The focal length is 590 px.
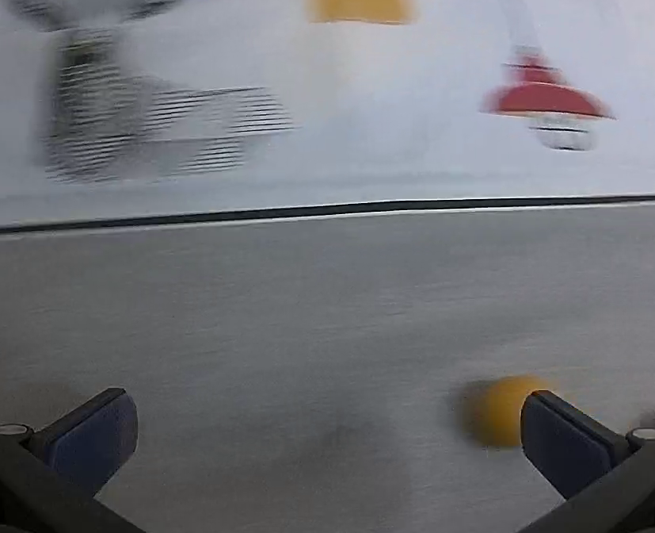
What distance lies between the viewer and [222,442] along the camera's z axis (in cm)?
20.9

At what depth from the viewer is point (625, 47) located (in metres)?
0.35

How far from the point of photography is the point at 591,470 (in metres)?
0.10

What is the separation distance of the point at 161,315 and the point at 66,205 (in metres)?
0.07

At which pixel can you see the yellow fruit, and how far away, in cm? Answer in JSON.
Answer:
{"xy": [496, 411], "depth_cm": 21.8}

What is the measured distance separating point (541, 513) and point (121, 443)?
0.517 ft

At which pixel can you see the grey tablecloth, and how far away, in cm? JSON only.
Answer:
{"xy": [316, 309], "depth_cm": 24.1}

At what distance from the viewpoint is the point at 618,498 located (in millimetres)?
73

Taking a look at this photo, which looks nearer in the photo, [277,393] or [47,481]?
[47,481]

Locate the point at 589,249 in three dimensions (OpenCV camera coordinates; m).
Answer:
(0.128, -0.008, 0.269)

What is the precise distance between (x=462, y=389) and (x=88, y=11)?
281 mm

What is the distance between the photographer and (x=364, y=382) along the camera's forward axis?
22.6 centimetres

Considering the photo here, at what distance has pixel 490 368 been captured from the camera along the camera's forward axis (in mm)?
234

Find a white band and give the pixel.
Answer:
(428, 103)

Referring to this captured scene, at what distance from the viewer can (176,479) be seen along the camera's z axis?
0.20 meters

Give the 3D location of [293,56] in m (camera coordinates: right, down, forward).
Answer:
(-0.019, -0.115, 0.310)

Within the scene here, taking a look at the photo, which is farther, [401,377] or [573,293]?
[573,293]

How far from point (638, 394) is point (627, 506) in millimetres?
188

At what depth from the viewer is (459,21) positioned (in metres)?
0.34

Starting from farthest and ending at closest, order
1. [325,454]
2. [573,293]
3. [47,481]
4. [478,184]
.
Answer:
1. [478,184]
2. [573,293]
3. [325,454]
4. [47,481]
